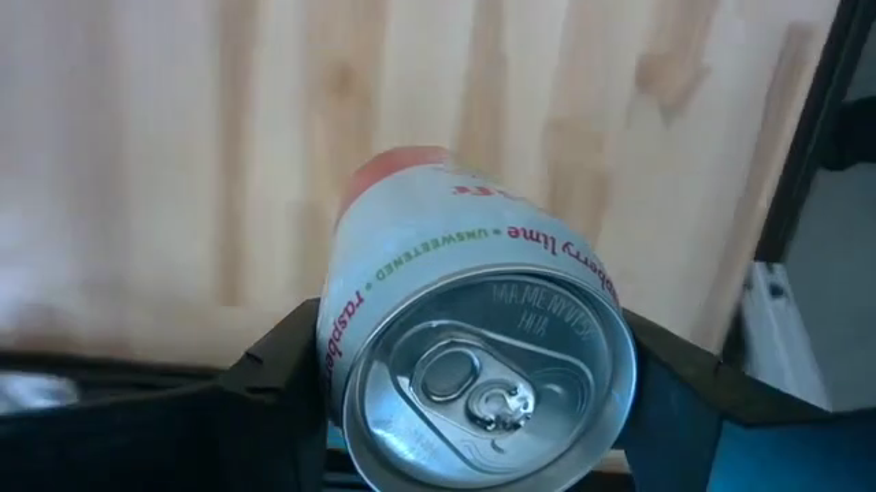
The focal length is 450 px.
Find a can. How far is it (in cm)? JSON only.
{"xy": [475, 339], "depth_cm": 7.7}
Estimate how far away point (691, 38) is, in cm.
23.8
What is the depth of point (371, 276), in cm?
7.9
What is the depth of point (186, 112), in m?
0.243
